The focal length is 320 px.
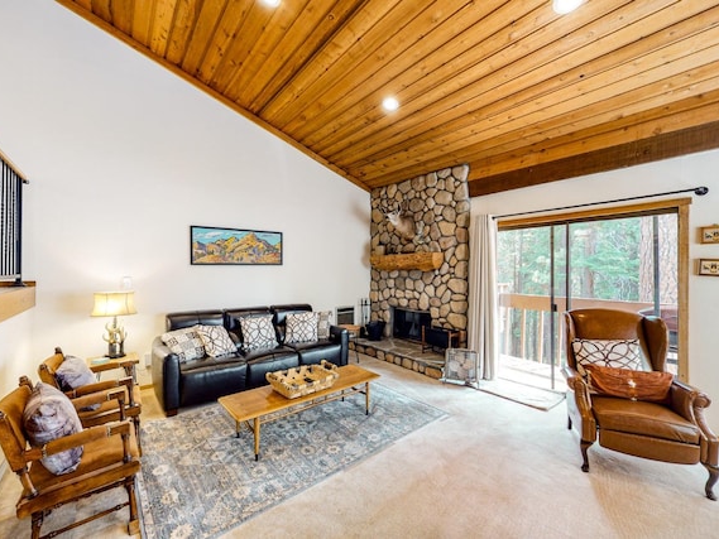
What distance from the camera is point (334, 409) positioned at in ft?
11.0

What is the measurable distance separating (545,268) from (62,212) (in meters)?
5.65

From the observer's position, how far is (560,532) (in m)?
1.81

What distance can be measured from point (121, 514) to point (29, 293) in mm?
2387

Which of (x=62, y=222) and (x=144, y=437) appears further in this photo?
(x=62, y=222)

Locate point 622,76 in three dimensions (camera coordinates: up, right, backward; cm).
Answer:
(160, 218, -262)

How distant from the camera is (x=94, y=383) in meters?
2.51

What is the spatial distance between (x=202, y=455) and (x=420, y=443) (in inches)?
69.7

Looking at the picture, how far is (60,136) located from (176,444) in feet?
11.5

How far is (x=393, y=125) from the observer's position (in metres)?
4.12

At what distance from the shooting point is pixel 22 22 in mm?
3397

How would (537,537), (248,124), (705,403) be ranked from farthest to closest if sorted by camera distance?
(248,124)
(705,403)
(537,537)

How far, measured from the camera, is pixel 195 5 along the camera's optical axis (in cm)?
316

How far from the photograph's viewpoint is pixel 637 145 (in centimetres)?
307

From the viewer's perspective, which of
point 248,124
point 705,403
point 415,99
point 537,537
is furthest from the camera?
point 248,124

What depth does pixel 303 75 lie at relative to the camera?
3659 mm

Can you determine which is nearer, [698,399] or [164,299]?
[698,399]

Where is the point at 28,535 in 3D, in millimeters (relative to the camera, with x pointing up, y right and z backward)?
(-1494, -1854, -1841)

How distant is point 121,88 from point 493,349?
18.5 feet

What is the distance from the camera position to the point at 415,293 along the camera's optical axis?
5379mm

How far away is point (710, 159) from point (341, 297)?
4.85 meters

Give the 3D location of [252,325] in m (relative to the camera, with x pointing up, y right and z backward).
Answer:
(-0.72, -1.39, -4.19)

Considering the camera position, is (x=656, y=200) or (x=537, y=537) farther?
(x=656, y=200)
